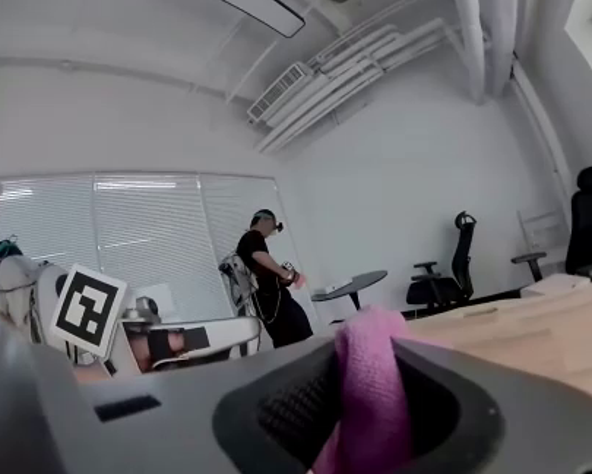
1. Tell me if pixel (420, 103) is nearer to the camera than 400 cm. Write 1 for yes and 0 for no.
1
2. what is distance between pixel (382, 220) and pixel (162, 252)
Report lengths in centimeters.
231.3 cm
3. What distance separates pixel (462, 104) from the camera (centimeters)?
155.1 cm
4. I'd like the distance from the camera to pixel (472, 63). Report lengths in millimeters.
962 mm
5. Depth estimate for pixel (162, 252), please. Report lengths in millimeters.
2156 mm
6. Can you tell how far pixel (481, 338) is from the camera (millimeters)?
373 mm
